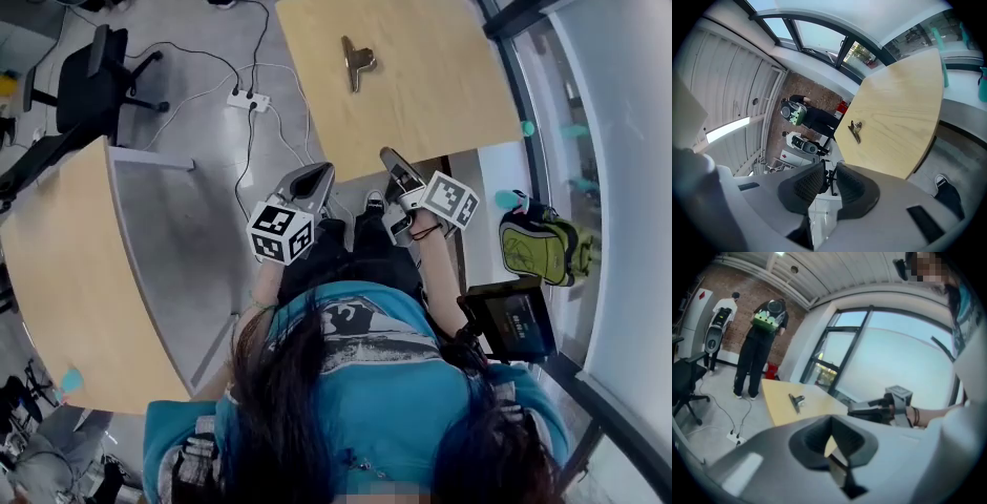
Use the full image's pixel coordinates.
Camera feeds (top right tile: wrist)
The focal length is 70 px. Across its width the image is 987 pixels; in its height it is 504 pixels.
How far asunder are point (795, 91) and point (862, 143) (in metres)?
2.993

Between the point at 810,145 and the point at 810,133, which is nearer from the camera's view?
the point at 810,145

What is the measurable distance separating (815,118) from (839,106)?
918mm

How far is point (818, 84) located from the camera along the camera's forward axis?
2.542m

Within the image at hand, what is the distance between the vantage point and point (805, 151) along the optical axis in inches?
81.06

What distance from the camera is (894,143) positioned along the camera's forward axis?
184 millimetres

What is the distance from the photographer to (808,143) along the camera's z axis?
2.094 metres

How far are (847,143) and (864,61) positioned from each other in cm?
148.5

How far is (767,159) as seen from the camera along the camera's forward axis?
3287 millimetres

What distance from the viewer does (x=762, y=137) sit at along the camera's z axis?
8.183 feet

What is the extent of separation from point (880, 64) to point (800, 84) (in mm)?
2564

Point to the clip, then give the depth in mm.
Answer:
[855, 130], 398 mm

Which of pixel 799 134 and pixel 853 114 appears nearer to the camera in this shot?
pixel 853 114

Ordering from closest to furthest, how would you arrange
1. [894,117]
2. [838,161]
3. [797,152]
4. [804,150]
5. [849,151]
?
[894,117] → [849,151] → [838,161] → [804,150] → [797,152]

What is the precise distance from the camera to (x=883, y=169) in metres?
0.177

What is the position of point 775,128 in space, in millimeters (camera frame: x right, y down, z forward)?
(-2401, 84, 2858)

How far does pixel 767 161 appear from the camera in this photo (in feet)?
10.909

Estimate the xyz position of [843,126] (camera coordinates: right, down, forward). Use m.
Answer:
(0.114, 0.004, 0.602)
